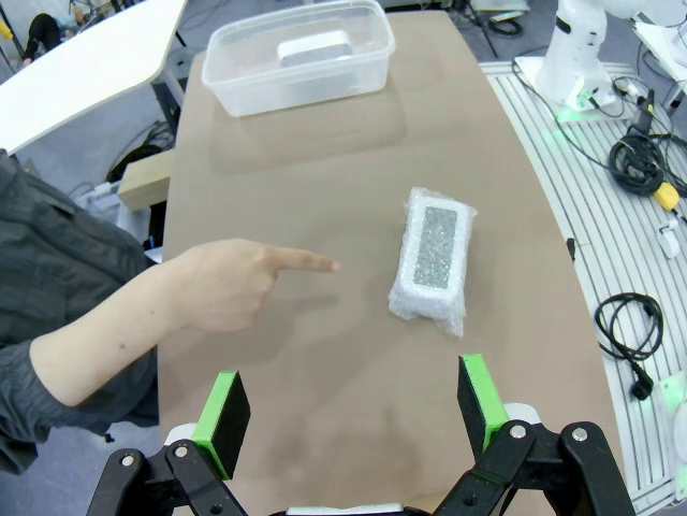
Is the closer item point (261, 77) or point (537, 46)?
point (261, 77)

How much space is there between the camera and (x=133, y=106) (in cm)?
214.6

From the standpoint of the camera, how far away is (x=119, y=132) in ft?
6.757

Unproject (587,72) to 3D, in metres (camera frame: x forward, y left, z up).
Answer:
(0.674, -0.532, 0.423)

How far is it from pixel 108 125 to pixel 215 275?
8.103 ft

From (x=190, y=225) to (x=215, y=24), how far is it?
8.549ft

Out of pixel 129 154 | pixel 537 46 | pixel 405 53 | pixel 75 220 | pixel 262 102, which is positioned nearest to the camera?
pixel 75 220

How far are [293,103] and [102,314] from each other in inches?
19.22

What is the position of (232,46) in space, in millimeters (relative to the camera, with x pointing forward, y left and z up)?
(674, 229, 434)

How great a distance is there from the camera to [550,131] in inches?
29.74

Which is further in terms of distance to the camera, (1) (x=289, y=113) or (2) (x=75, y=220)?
(1) (x=289, y=113)

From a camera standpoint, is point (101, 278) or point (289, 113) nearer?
point (101, 278)

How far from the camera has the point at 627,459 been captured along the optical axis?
1.559ft

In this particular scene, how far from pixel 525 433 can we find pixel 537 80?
96.9cm

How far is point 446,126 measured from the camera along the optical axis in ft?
1.999

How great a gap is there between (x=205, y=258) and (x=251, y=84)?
0.373 m

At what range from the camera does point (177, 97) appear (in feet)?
3.687

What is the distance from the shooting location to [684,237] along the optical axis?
0.618m

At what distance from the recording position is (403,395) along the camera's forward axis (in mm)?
447

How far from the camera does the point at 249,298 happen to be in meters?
0.351

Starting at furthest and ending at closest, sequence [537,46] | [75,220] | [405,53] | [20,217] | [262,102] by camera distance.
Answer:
[537,46]
[405,53]
[262,102]
[75,220]
[20,217]

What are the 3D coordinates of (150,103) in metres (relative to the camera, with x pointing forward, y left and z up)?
(2.124, 1.251, 1.021)

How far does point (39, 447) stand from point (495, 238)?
2.076 metres
